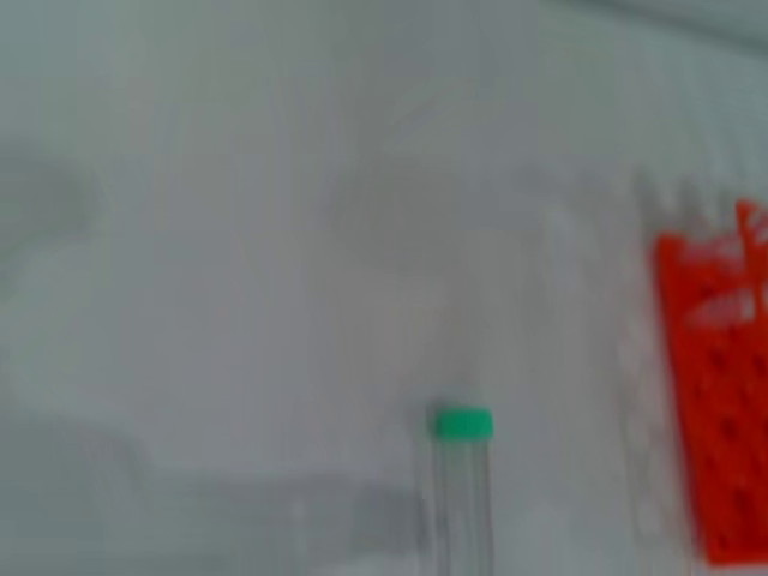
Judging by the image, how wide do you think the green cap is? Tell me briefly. In reality, the green cap is 14 mm wide.
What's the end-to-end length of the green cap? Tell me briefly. Judging from the image, the green cap is about 24 mm long.
